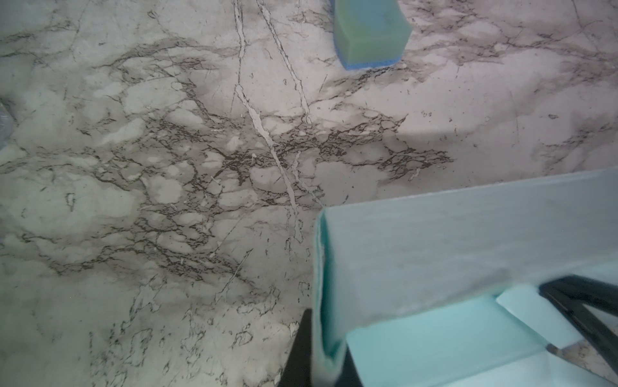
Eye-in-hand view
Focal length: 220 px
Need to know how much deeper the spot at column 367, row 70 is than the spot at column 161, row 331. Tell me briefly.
Something like 5.4 cm.
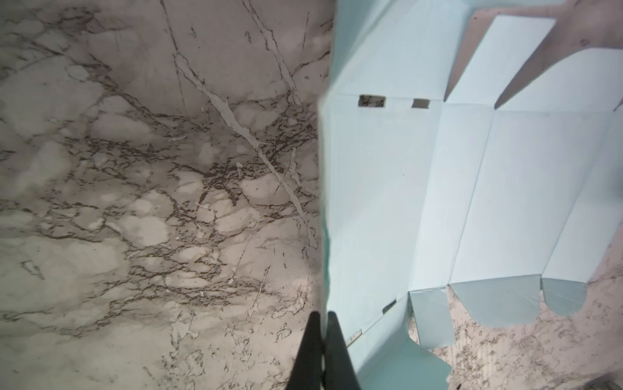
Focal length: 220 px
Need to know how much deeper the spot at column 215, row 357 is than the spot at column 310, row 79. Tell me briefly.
Something like 3.4 cm.
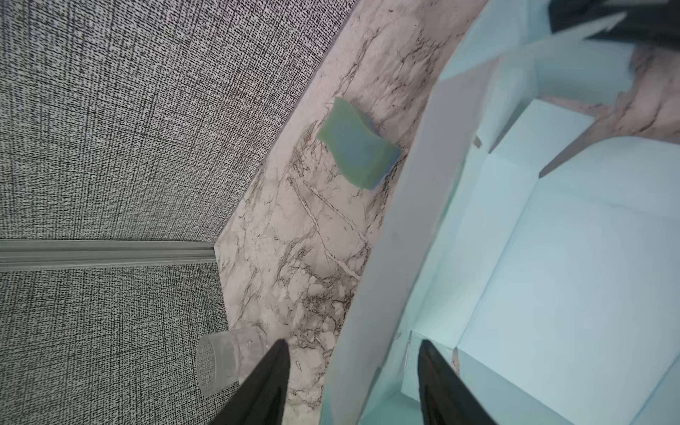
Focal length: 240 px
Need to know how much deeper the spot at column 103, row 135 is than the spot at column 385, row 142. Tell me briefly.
Something like 11.5 cm.
